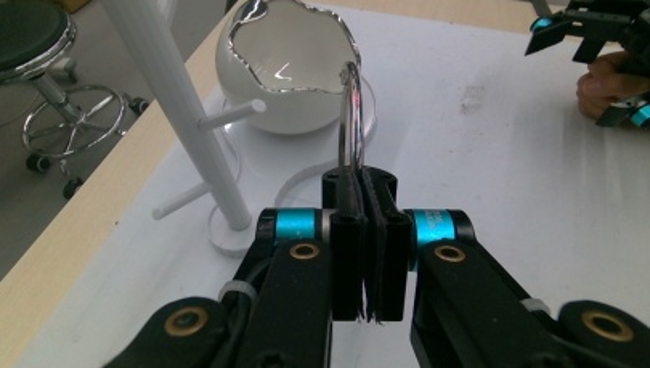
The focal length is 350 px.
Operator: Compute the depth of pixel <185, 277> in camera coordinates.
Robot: Roughly 28.5 cm.
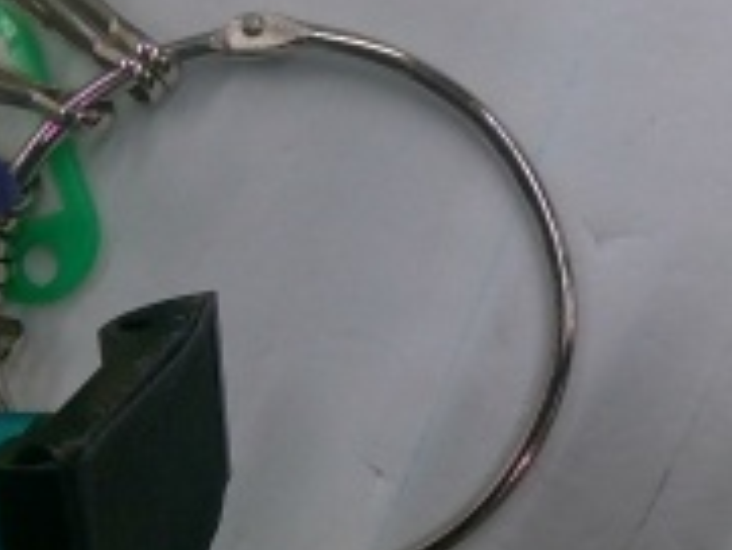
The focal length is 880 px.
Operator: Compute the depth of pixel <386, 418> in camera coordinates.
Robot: Roughly 12.9 cm.
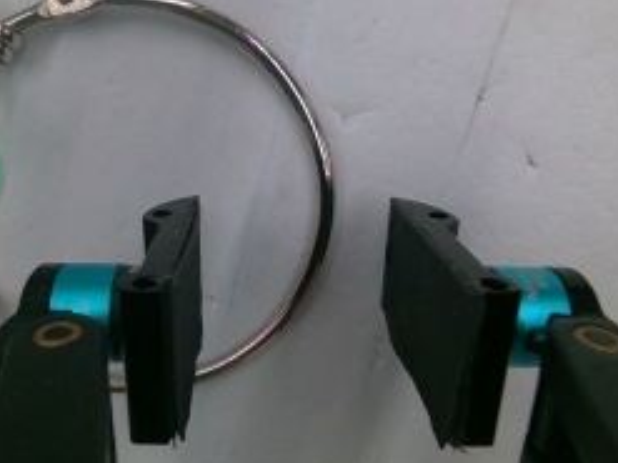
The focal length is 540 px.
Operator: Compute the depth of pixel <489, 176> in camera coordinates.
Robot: Roughly 11.1 cm.
